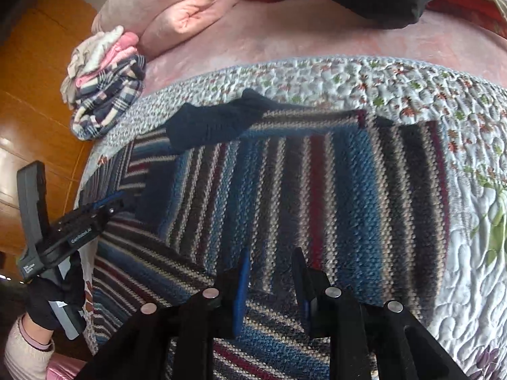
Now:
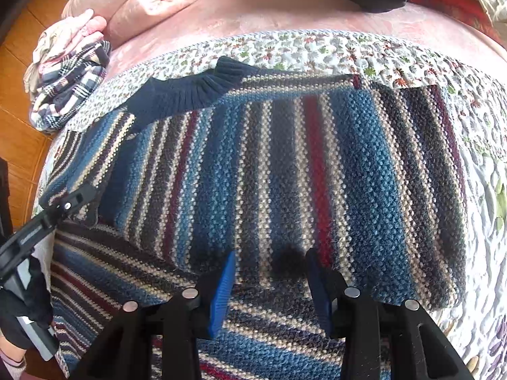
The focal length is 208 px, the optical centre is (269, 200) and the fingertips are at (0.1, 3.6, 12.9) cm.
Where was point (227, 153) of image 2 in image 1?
[248, 184]
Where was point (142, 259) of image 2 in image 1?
[180, 262]
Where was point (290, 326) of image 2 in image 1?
[285, 324]
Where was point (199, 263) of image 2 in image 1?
[223, 269]
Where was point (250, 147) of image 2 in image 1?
[266, 180]
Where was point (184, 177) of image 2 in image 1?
[215, 201]
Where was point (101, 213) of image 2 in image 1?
[144, 221]
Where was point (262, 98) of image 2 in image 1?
[279, 135]
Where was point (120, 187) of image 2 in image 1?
[162, 201]
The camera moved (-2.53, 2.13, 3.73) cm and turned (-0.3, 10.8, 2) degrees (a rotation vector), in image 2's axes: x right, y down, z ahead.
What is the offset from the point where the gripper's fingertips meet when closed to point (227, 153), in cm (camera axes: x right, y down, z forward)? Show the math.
In image 1: (248, 184)
Lens distortion: small
With the camera's turn undone = (248, 184) rotated by (0.3, -10.8, -2) degrees = (207, 184)
Shift in y = 184 - 153 = 31 px
Pixels from centre = 184 - 200 = -16 px
Depth = (focal length * move down - pixels from centre * move ahead) / shift = (208 * 2.13 - (-16) * 3.73) / 31 = (443.04 - (-59.68)) / 31 = 502.72 / 31 = 16.2 cm
Right of the camera: about -3.4 cm
Down from the camera: about -3.8 cm
From the fingertips = (right, down, depth) - fingertips = (-3.4, -3.8, 16.2) - (0.1, 3.6, 12.9) = (-3.5, -7.4, 3.3) cm
Between the fingers? no
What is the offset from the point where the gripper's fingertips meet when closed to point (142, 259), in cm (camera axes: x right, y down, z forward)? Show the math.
In image 1: (180, 262)
Lens distortion: too large to triangulate
Estimated depth: about 15.6 cm
Right of the camera: about -11.5 cm
Down from the camera: about 5.4 cm
From the fingertips = (right, down, depth) - fingertips = (-11.5, 5.4, 15.6) - (0.1, 3.6, 12.9) = (-11.6, 1.8, 2.7) cm
Between the fingers? no
